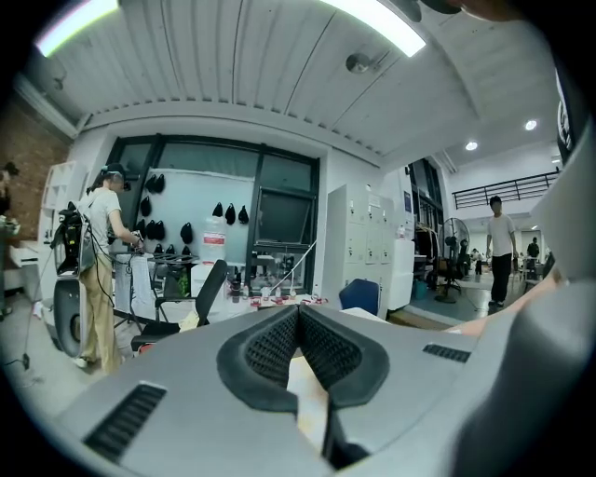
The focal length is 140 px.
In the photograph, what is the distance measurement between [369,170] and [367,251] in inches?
74.41

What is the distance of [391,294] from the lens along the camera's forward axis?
2.021 m

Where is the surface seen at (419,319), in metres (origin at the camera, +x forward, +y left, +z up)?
(1.679, -1.931, -1.313)

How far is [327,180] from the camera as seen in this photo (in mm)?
2273

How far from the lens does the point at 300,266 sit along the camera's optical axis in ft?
8.464

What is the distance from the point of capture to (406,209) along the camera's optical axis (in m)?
3.097

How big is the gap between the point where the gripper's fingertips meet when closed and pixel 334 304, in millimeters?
1908

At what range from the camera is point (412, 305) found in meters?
2.164

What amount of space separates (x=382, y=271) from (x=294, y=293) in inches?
54.13

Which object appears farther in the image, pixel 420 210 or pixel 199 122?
pixel 420 210

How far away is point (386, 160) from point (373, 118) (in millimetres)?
1169

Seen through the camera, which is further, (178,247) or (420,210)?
(420,210)

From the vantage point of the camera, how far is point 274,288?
7.260 ft

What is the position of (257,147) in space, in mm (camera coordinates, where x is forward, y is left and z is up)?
(2201, 753, 1608)

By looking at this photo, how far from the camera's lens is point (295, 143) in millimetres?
2156

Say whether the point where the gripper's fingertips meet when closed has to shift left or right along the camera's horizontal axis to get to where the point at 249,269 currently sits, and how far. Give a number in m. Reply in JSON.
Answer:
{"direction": "left", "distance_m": 0.797}

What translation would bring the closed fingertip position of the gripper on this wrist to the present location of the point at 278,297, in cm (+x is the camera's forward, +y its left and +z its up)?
(182.7, 31.1, -81.3)

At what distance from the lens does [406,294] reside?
2112 mm

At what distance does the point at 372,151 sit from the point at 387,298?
9.655 feet

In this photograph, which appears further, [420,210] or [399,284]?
[420,210]

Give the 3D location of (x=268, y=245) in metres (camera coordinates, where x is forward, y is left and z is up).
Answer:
(2.155, 0.485, -0.118)

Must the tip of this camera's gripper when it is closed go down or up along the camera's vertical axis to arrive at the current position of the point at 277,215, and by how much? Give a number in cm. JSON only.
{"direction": "up", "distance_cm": 43.1}

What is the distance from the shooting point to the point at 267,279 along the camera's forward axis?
2.274 metres

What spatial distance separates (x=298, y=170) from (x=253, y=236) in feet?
4.844

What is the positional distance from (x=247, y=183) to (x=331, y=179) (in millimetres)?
1415
